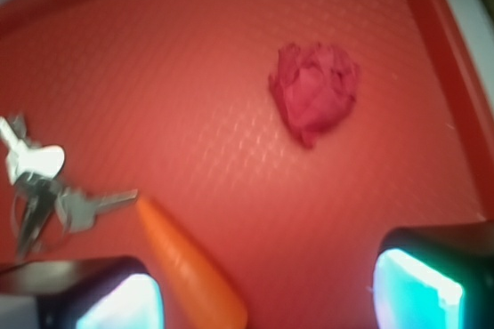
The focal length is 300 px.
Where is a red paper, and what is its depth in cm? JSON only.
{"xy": [313, 84], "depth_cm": 18.5}
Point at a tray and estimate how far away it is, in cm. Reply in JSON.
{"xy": [139, 59], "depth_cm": 19.8}
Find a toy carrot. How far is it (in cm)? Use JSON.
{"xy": [212, 306], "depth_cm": 16.5}
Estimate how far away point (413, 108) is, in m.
0.194
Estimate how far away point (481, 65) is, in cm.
20.2
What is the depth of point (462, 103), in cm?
18.4
